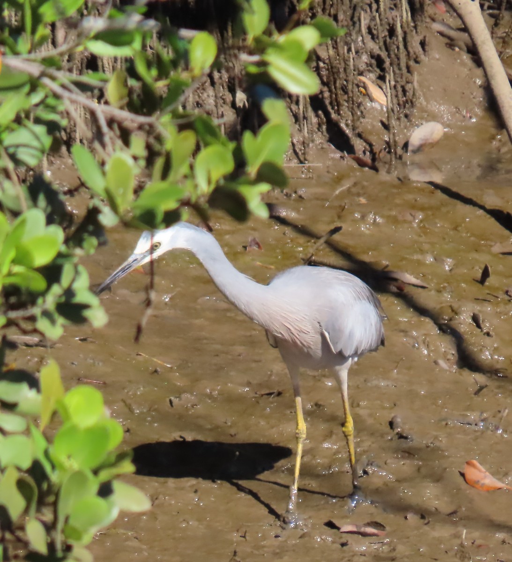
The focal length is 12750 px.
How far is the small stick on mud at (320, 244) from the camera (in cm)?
1947.4
